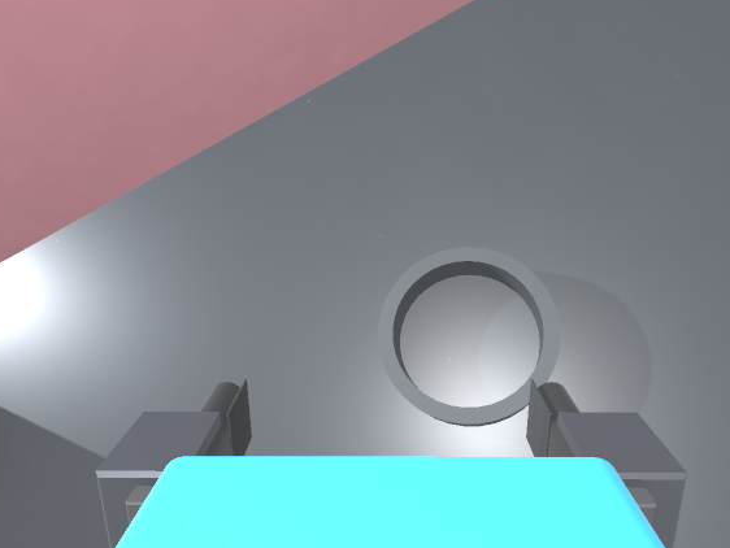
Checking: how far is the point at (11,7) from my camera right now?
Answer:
21.6in
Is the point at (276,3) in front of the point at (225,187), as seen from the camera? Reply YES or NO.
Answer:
NO
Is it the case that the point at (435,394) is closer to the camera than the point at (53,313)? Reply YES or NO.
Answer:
YES
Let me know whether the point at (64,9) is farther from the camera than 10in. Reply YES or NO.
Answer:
YES
